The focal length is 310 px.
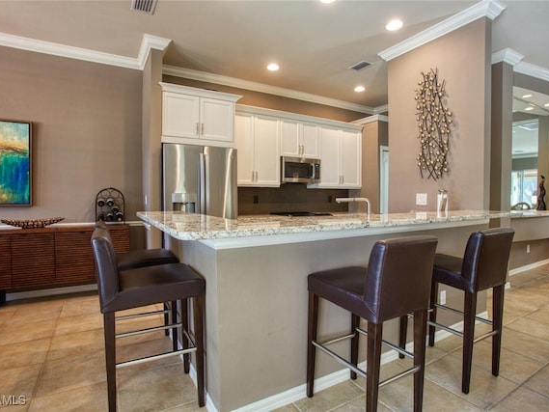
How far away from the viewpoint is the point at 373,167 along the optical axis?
209 inches

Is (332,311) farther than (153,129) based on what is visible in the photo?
No

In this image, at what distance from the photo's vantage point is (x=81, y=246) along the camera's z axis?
11.2 feet

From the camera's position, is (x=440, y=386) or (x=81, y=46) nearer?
(x=440, y=386)

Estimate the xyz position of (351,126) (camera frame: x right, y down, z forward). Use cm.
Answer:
(133, -137, 534)

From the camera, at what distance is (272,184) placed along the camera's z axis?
4555 millimetres

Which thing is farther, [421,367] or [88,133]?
[88,133]

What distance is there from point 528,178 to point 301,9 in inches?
516

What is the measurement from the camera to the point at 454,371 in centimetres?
208

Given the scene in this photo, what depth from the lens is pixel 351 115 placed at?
580 centimetres

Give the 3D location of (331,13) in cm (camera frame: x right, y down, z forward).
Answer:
(52, -178, 286)

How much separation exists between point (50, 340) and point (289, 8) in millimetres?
3506

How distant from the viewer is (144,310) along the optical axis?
327 centimetres

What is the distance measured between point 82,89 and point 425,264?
411cm

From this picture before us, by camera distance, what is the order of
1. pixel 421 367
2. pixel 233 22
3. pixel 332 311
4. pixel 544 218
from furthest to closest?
pixel 544 218 > pixel 233 22 > pixel 332 311 > pixel 421 367

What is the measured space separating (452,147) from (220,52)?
2736mm

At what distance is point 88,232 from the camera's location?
3412 mm

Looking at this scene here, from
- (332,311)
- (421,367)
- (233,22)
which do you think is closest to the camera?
(421,367)

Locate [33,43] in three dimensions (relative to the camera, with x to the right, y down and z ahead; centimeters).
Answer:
(-270, -181, 339)

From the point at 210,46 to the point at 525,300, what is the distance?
4576 millimetres

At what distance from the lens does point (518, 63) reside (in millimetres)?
3895

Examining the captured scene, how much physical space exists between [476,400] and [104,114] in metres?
4.46

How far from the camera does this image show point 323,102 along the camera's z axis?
17.7 ft
